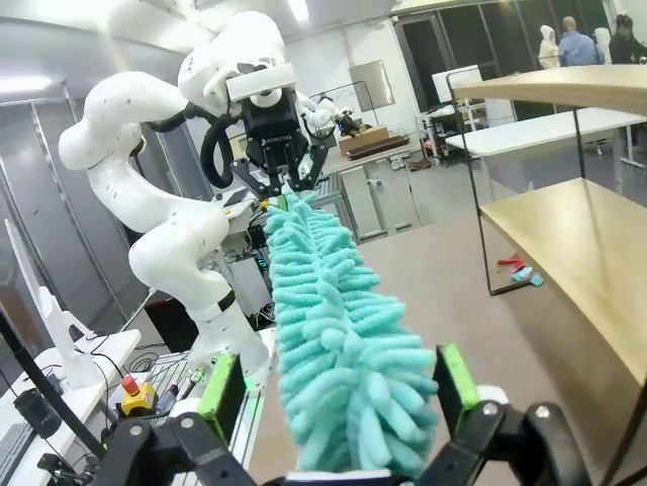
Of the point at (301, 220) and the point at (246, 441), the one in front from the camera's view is the point at (301, 220).
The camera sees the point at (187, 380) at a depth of 856 millimeters.
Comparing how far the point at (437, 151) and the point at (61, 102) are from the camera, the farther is the point at (437, 151).
